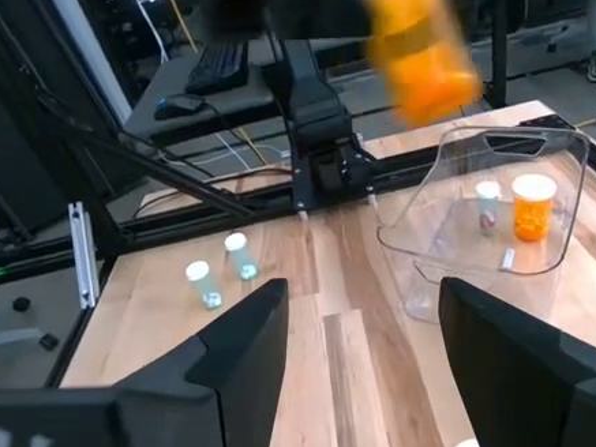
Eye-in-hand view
Operator: In this picture, how far from the camera is the point at x=392, y=280? Use a full sentence.
Robot: The estimated depth of the point at x=392, y=280 from the camera is 51.8 centimeters.
Operator: In this picture, how far from the camera is the point at x=132, y=341? Use a full sentence.
Robot: The estimated depth of the point at x=132, y=341 from the camera is 55.3 centimeters.
Operator: In this picture, how far from the camera is the point at x=11, y=195? Use a full sentence.
Robot: The estimated depth of the point at x=11, y=195 from the camera is 255.7 centimeters.
Operator: In this picture, how far from the camera is the point at x=386, y=266? Use a full sentence.
Robot: The estimated depth of the point at x=386, y=266 from the camera is 54.0 centimeters.
Operator: In this picture, how far from the camera is the point at x=349, y=342? Use a full sentence.
Robot: The estimated depth of the point at x=349, y=342 from the camera is 46.4 centimeters.
